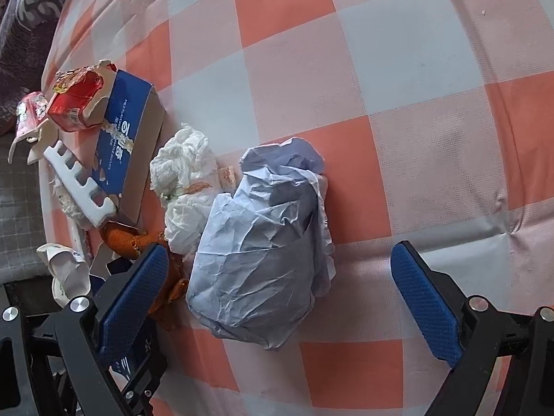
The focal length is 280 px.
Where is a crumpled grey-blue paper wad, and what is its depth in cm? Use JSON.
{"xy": [267, 250], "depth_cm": 9.7}
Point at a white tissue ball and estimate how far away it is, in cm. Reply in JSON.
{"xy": [184, 181], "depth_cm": 12.9}
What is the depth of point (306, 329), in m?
0.136
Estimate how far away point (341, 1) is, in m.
0.126
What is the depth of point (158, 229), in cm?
18.3
